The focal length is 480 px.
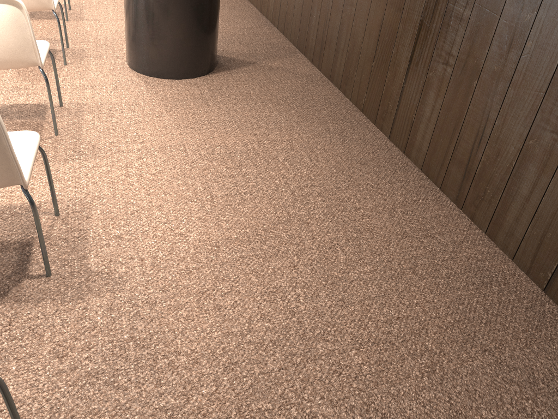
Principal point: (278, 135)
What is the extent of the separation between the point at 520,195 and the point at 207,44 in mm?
2677

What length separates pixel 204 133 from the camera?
3304mm

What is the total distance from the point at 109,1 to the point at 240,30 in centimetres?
173

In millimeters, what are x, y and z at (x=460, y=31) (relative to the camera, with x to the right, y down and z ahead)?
(1059, -604, 2784)

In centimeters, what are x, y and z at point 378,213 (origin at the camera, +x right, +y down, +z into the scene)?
(58, 45, 276)

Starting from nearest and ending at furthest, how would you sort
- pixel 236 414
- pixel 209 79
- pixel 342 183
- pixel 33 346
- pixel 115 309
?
1. pixel 236 414
2. pixel 33 346
3. pixel 115 309
4. pixel 342 183
5. pixel 209 79

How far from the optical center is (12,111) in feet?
10.7

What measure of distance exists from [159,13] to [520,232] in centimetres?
292

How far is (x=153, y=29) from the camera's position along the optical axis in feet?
12.5

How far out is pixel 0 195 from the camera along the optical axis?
8.19 ft

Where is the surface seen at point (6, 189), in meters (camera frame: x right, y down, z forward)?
(-1.45, 0.28, 2.55)

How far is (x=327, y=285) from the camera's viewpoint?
2.22 meters

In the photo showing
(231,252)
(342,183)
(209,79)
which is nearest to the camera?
(231,252)

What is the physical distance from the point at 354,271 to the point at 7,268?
157 cm

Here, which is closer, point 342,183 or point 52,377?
point 52,377

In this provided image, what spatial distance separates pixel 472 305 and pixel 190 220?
1436mm

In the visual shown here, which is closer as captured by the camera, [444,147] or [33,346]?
[33,346]

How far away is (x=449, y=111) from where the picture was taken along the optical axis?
2915 mm

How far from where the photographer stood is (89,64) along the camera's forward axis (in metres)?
4.10

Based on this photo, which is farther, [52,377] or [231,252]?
[231,252]

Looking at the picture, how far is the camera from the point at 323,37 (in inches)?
176

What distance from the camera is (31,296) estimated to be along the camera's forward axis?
1.98m

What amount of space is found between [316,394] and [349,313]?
1.37ft
